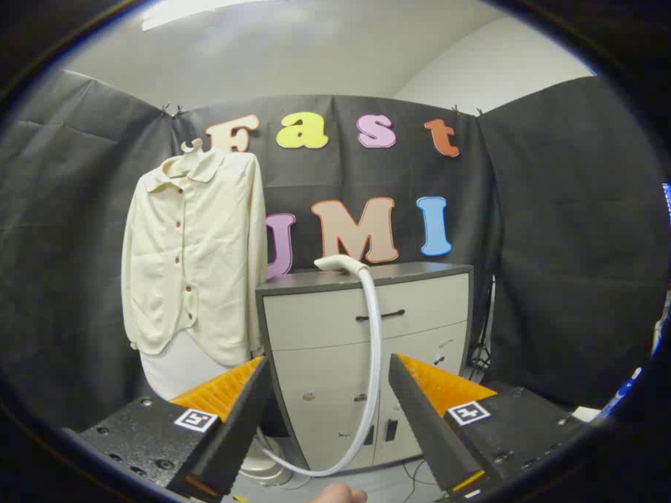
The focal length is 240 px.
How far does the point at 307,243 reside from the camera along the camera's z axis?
97.0 centimetres

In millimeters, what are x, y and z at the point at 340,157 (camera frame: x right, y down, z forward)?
(22, -479, 990)

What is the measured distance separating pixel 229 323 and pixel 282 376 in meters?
0.191

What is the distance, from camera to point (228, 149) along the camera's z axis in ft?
3.014

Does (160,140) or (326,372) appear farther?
(160,140)

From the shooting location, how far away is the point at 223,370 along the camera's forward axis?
45.6 cm

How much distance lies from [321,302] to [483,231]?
973mm

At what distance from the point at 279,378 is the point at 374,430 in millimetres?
376

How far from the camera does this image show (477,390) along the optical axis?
83 millimetres

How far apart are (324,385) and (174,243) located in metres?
0.553

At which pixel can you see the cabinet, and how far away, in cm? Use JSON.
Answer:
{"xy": [422, 303], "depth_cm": 54.1}

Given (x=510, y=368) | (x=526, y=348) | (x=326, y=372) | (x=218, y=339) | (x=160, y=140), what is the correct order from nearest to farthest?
(x=218, y=339)
(x=326, y=372)
(x=160, y=140)
(x=526, y=348)
(x=510, y=368)

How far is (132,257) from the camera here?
489 mm

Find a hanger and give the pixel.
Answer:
[192,145]

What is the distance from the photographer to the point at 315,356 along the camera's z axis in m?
0.504

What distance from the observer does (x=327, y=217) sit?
3.174ft

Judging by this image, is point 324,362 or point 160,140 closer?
point 324,362

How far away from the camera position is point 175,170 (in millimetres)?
547

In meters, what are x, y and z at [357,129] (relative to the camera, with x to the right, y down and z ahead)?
(0.107, -0.667, 1.003)
